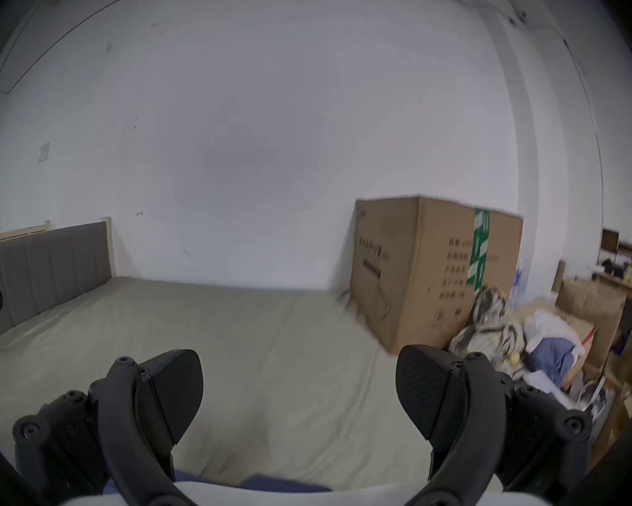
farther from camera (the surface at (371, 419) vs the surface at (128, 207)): The surface at (128, 207)
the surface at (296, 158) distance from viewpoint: 1045 millimeters
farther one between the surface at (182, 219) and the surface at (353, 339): The surface at (182, 219)
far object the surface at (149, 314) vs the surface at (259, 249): The surface at (259, 249)
